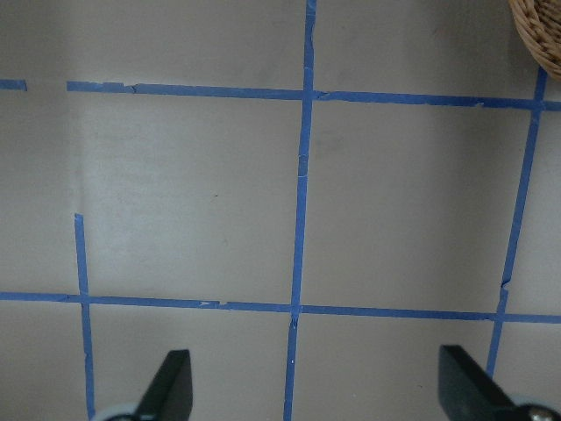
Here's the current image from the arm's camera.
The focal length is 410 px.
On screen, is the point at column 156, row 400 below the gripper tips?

yes

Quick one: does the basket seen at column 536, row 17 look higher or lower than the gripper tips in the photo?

higher

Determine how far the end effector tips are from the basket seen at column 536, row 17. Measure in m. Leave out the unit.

0.341

